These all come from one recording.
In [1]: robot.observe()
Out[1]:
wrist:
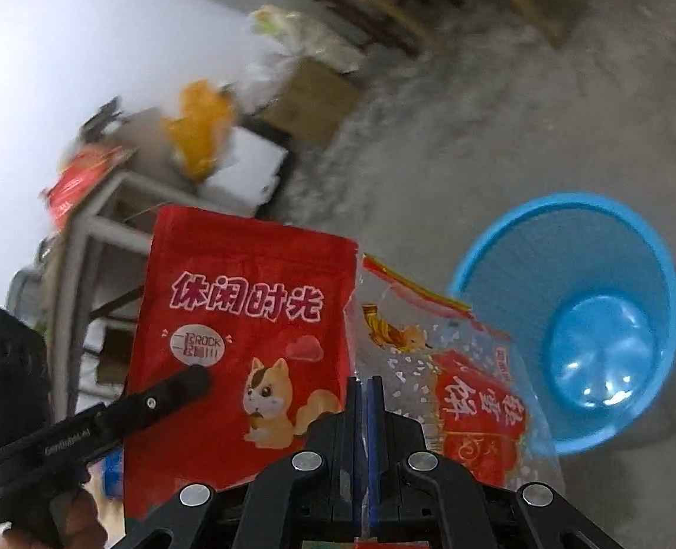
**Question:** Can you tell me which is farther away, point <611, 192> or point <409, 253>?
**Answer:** point <409, 253>

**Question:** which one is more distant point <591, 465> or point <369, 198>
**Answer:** point <369, 198>

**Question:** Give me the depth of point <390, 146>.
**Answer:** 40.4 in

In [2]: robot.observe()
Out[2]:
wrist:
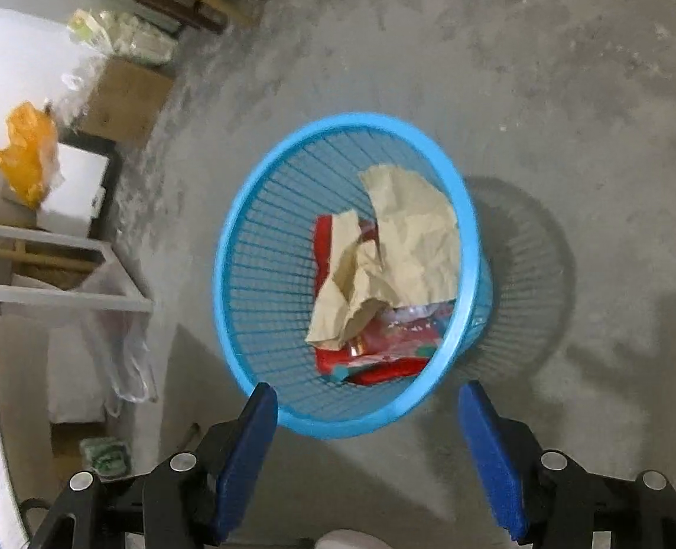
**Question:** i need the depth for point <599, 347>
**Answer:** 12.5 in

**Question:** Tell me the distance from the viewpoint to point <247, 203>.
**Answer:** 14.7 in

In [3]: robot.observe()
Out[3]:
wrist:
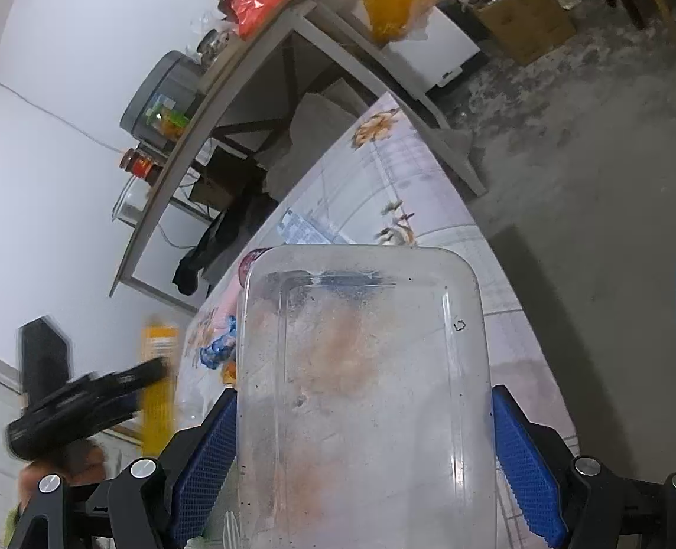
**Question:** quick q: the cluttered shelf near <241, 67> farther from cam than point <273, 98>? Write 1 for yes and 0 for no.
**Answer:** 0

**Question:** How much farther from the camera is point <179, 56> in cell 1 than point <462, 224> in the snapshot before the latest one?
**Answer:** 53.3 in

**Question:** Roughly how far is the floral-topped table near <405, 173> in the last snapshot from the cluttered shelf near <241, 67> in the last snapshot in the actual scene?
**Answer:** 22.3 in

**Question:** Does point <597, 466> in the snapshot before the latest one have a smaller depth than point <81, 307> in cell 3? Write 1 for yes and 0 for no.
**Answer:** 1

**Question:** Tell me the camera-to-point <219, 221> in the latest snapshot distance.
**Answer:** 53.6 in

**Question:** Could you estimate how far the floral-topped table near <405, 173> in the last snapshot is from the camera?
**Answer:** 15.0 in

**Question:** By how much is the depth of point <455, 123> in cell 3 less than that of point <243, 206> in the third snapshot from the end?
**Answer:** 13.0 in

